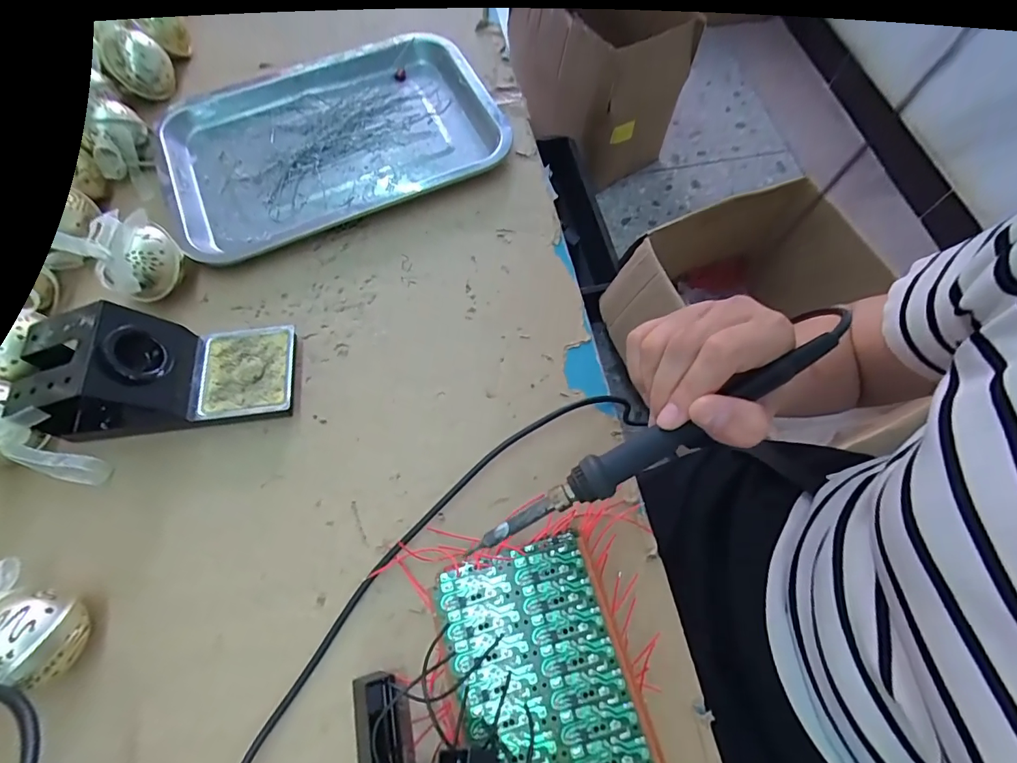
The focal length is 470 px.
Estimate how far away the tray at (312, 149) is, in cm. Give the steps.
Endpoints: (165, 196), (486, 89)
Physical size ≈ 32.5 cm
Size in pixels = √((486 - 165)² + (196 - 89)²) = 338 px
Depth = focal length · physical size / size in pixels = 470 · 32.5 / 338 = 45.2 cm
